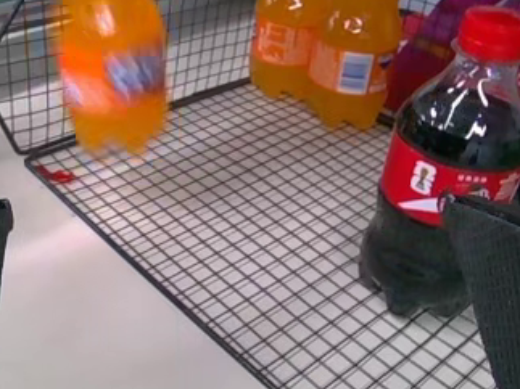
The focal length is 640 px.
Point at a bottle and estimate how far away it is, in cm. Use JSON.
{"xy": [462, 129], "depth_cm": 27.4}
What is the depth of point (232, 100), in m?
0.52
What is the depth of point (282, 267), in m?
0.36
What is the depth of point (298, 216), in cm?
39.5
